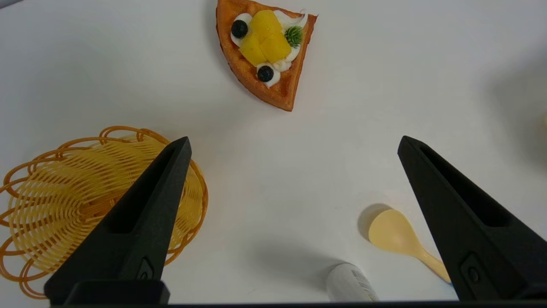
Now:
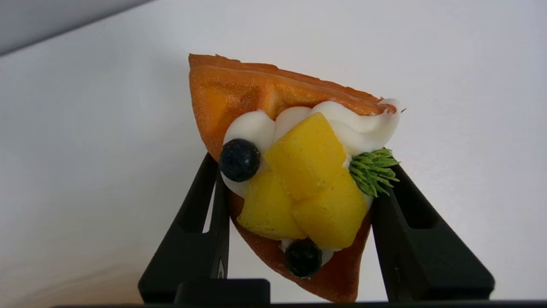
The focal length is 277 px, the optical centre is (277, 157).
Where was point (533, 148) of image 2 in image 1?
[437, 51]
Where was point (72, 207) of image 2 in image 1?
[116, 93]
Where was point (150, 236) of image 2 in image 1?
[171, 113]
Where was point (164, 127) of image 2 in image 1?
[180, 36]
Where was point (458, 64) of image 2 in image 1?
out of view
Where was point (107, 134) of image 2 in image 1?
[140, 40]
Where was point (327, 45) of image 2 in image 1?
out of view
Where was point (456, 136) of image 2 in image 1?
[384, 42]
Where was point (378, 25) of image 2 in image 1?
out of view
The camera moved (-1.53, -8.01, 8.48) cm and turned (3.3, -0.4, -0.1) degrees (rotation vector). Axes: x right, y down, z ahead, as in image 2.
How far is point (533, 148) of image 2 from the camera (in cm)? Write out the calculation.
In image 1: (437, 51)
Lens distortion: small
With the camera's turn undone = (437, 51) rotated by (-3.3, 0.4, 0.1) degrees = (437, 69)
Parallax in x = 437 − 533 = -96 px
Pixels from centre = 437 − 277 = 160 px
Depth = (focal length × move right − pixels from centre × move ahead) / parallax = (277 × (-1.53) − 160 × 8.48) / (-96) = (-423.81 − 1356.8) / (-96) = -1780.61 / (-96) = 18.5 cm
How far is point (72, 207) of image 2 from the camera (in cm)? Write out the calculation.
In image 1: (116, 93)
Lens distortion: small
With the camera's turn undone = (116, 93) rotated by (-3.3, 0.4, 0.1) degrees = (121, 110)
Parallax in y = 110 − 207 = -97 px
Pixels from centre = 110 − 157 = -47 px
Depth = (focal length × move down − pixels from centre × move ahead) / parallax = (277 × (-8.01) − (-47) × 8.48) / (-97) = (-2218.77 − (-398.56)) / (-97) = -1820.21 / (-97) = 18.8 cm
